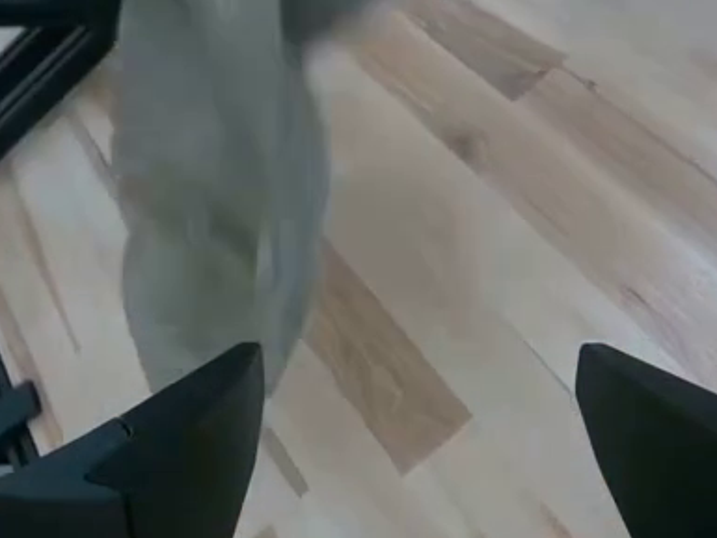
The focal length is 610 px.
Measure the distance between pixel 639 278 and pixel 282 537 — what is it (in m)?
0.22

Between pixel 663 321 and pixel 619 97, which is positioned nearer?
pixel 663 321

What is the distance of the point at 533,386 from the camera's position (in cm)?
29.2

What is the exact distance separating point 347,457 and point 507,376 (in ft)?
0.30

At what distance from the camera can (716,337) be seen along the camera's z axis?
0.27 meters

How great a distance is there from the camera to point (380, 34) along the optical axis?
1.280ft

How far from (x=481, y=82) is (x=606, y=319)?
0.15 metres

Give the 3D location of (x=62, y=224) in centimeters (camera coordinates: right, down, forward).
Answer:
(-21.9, -3.3, 44.5)

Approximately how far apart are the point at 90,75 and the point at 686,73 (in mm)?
431

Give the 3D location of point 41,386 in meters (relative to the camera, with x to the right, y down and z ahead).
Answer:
(-0.212, 0.079, 0.405)

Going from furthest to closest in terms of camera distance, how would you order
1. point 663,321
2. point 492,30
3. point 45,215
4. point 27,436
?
point 45,215 > point 27,436 > point 492,30 > point 663,321

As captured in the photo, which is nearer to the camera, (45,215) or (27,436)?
(27,436)

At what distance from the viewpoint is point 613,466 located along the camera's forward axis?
9.4 cm

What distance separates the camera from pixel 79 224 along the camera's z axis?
43.9cm

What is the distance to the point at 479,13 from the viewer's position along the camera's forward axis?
0.37 metres

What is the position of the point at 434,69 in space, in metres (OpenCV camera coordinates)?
(0.047, -0.122, 0.367)

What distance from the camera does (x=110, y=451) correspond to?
65 millimetres

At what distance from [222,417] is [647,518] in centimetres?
6.1

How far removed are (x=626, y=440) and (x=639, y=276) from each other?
8.76 inches

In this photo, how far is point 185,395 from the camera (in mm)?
81

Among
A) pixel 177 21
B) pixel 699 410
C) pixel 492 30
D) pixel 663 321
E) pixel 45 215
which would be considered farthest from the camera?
pixel 45 215

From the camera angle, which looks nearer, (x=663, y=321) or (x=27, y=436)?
(x=663, y=321)

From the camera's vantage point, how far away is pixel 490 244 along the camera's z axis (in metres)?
0.32
